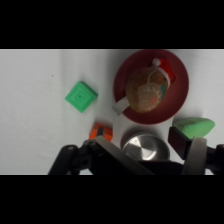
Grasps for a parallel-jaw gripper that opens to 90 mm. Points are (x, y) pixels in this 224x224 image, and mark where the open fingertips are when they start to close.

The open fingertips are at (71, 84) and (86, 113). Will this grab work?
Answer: Yes

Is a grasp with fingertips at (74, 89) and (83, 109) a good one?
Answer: No

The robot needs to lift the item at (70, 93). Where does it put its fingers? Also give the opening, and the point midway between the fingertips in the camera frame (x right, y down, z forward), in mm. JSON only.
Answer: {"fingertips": [[71, 86], [94, 106]], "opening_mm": 79, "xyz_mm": [-78, -46, 326]}

